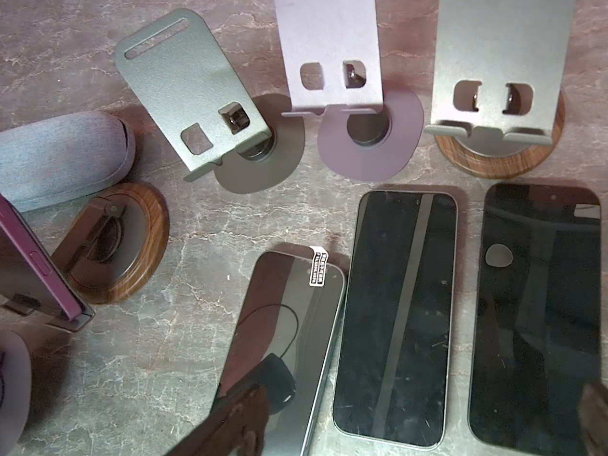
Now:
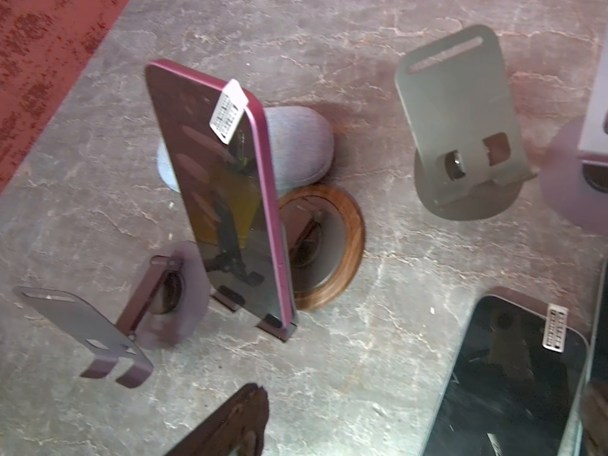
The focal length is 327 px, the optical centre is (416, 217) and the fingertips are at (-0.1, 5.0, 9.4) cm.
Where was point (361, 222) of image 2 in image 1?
[163, 211]
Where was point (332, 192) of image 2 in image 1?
[135, 188]
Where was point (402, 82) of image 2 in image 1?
[124, 67]
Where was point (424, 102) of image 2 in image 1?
[150, 83]
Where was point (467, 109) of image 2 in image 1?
[193, 84]
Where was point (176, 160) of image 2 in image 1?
out of view
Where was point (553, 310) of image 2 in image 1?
[317, 252]
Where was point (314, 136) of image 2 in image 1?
[105, 136]
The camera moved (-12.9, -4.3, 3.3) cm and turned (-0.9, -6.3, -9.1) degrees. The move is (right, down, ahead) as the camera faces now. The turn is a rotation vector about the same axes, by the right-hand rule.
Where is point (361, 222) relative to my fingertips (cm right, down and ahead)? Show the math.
Same point in image 1: (163, 211)
Lens distortion: small
Without the rotation = (163, 211) rotated by (0.9, 6.3, 9.1) degrees = (220, 172)
Disparity in x = 220 − 361 = -141 px
Pixels from centre = 220 − 416 = -196 px
Depth = (focal length × move right − pixels from centre × move ahead) / disparity = (327 × (-12.9) − (-196) × 3.3) / (-141) = (-4218.3 − (-646.8)) / (-141) = -3571.5 / (-141) = 25.3 cm
Right of the camera = (x − centre x) × depth / focal length = (361 − 416) × 25.3 / 327 = -4.3 cm
Down from the camera = (y − centre y) × depth / focal length = (222 − 217) × 25.3 / 327 = 0.4 cm
Offset = (right, down, depth) − fingertips = (-4.3, 0.4, 25.3) − (-0.1, 5.0, 9.4) = (-4.2, -4.6, 15.9) cm
Is that point where the fingertips would close? no
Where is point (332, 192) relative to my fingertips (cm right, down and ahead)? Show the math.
Same point in image 1: (135, 188)
Lens distortion: small
Without the rotation = (135, 188) rotated by (0.9, 6.3, 9.1) degrees = (199, 147)
Disparity in x = 199 − 332 = -133 px
Pixels from centre = 199 − 416 = -217 px
Depth = (focal length × move right − pixels from centre × move ahead) / disparity = (327 × (-12.9) − (-217) × 3.3) / (-133) = (-4218.3 − (-716.1)) / (-133) = -3502.2 / (-133) = 26.3 cm
Right of the camera = (x − centre x) × depth / focal length = (332 − 416) × 26.3 / 327 = -6.8 cm
Down from the camera = (y − centre y) × depth / focal length = (192 − 217) × 26.3 / 327 = -2.0 cm
Offset = (right, down, depth) − fingertips = (-6.8, -2.0, 26.3) − (-0.1, 5.0, 9.4) = (-6.7, -7.0, 16.9) cm
Is that point where the fingertips would close? no
